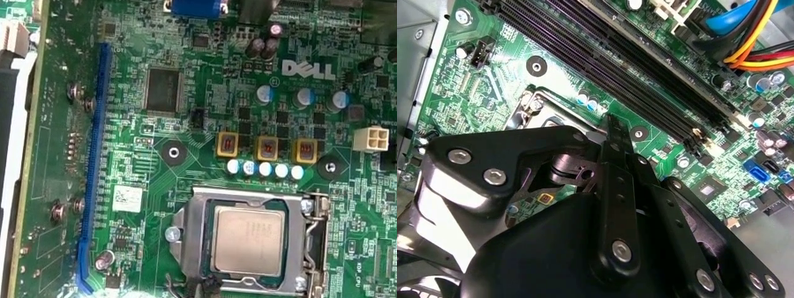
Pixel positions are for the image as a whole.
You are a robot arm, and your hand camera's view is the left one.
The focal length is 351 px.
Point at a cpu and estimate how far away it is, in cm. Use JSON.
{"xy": [249, 238], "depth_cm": 15.9}
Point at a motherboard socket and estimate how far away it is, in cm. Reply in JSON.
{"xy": [313, 243], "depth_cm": 16.3}
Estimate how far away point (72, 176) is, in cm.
13.0
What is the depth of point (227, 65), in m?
0.17
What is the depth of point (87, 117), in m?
0.14
